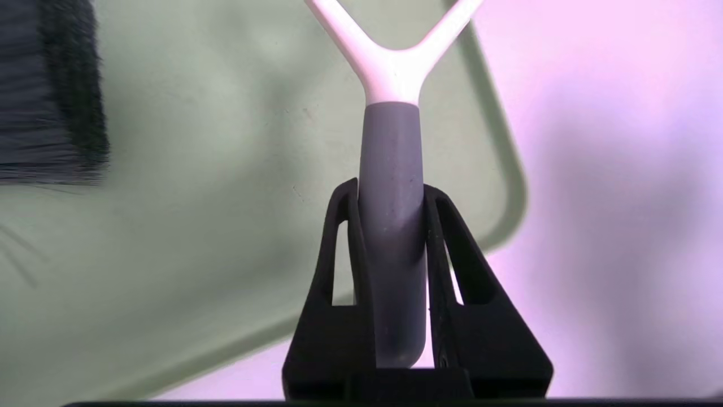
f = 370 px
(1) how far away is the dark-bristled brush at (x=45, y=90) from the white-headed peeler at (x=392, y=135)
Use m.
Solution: 0.15 meters
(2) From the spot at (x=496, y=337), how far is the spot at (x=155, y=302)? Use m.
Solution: 0.19 meters
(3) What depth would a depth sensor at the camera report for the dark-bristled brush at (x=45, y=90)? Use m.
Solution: 0.15 meters
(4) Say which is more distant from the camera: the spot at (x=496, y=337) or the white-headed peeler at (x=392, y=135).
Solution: the white-headed peeler at (x=392, y=135)
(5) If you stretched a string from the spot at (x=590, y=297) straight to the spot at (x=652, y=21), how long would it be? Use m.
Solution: 0.19 meters
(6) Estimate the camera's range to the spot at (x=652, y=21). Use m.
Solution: 0.25 meters
